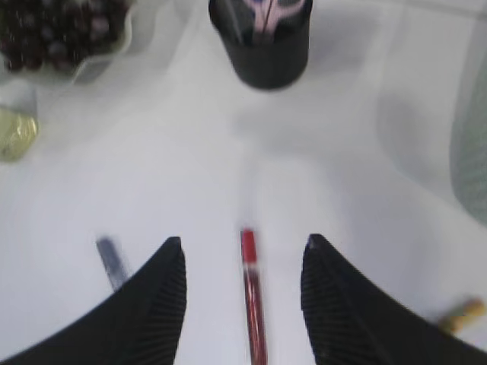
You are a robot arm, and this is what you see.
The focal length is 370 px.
Find the gripper displacement, left-right and up-down in the camera view, that aligns it with the red glue pen at column 253, row 304. No need to be exact.
=> Right: 0.01 m, down: 0.18 m.
Would the red glue pen at column 253, row 304 remain out ahead of the end effector after it moves 0.4 m forward?
=> No.
